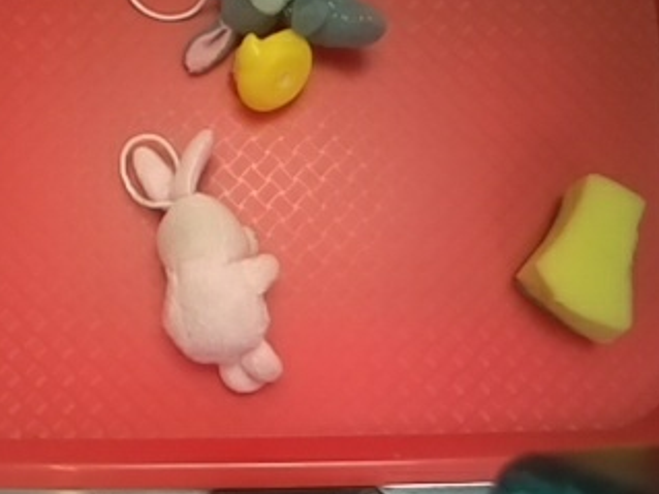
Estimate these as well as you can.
How far off is the pink bunny at pixel [207, 269] from the small yellow duck at pixel [269, 71]?
=> about 8 centimeters
Please give distance of pixel [50, 247] from the yellow sponge at pixel [587, 257].
=> about 22 centimeters
I'd like the distance from the camera to the yellow sponge at pixel [587, 257].
=> about 28 centimeters
distance from pixel [445, 492] to pixel [358, 67]?
=> about 18 centimeters
Compute the depth of the small yellow duck at pixel [269, 71] in camera coordinates.
=> about 27 centimeters
Which lies at a shorter distance from the camera: the pink bunny at pixel [207, 269] or pixel [484, 203]?
=> the pink bunny at pixel [207, 269]
Pixel [653, 85] is how far from the camera?
=> about 32 centimeters
Now find how far pixel [653, 85] is from pixel [445, 116].
=> about 10 centimeters
